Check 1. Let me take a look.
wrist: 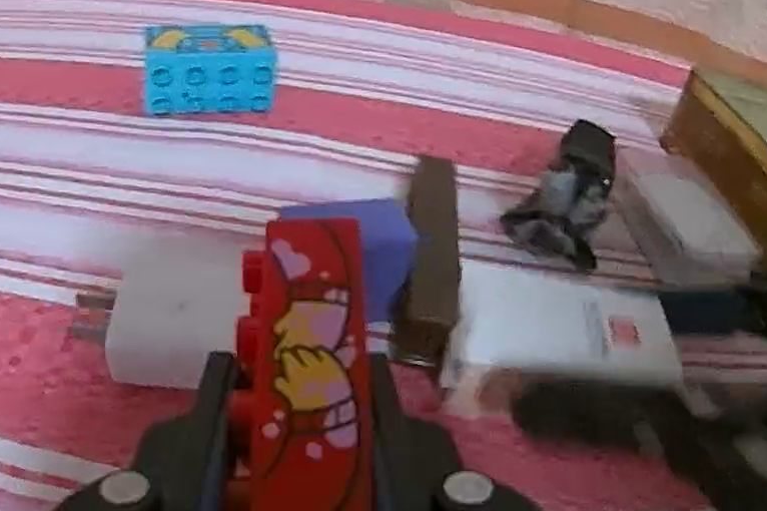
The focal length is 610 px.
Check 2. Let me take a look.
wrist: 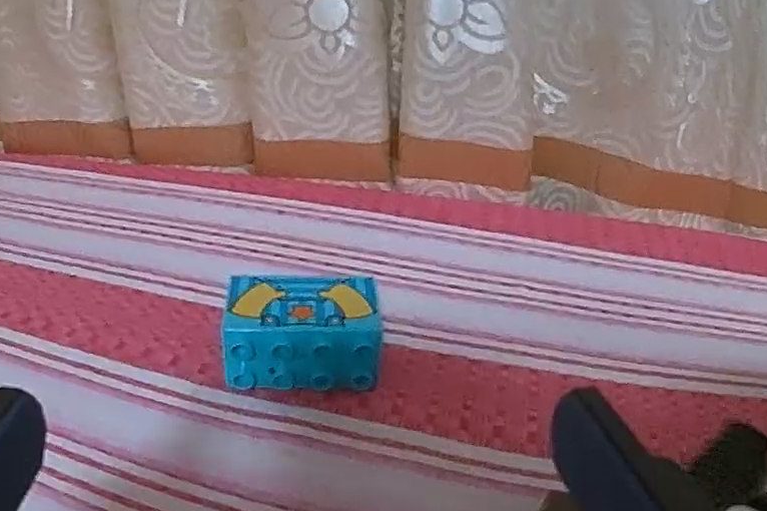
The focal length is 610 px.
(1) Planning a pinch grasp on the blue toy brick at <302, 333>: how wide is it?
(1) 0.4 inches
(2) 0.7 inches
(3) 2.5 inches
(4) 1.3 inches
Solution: (3) 2.5 inches
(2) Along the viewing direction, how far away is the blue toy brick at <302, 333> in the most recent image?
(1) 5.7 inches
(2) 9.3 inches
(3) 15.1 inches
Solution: (2) 9.3 inches
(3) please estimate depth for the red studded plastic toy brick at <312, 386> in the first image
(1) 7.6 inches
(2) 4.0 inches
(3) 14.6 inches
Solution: (2) 4.0 inches
